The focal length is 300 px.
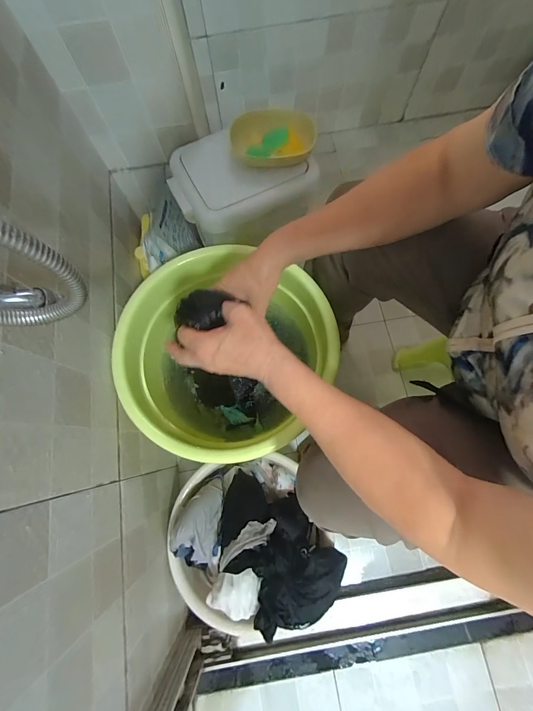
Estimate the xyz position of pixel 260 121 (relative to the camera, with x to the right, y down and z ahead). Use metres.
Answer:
(-0.011, -0.422, 0.548)

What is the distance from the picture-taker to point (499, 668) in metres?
0.605

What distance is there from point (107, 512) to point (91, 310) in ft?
0.968

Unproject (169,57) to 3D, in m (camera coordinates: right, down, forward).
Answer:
(-0.149, -0.458, 0.467)

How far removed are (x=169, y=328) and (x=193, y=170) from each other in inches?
11.93

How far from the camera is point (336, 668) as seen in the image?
603mm

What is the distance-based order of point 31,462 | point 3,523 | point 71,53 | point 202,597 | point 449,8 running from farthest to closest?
point 449,8 > point 202,597 > point 71,53 > point 31,462 > point 3,523

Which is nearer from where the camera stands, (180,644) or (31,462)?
(31,462)

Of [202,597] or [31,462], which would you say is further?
[202,597]

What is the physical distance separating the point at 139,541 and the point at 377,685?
55.7 centimetres

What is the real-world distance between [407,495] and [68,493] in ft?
1.183

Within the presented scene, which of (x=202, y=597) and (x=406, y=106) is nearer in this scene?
(x=202, y=597)

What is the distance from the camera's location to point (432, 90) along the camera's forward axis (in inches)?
36.67

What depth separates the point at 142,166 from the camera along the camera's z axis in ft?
2.084

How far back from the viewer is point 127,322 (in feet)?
1.630

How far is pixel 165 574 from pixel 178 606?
3.34 inches

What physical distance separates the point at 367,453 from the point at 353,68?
43.00 inches

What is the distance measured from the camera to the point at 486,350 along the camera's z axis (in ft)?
1.064

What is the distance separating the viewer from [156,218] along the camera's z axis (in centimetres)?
61.9

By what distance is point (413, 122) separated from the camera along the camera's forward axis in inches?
39.58

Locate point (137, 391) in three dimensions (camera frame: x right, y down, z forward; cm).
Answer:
(-20.5, 5.7, 48.4)

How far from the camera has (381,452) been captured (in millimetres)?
254

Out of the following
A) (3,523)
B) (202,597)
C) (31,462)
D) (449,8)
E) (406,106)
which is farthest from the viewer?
(406,106)
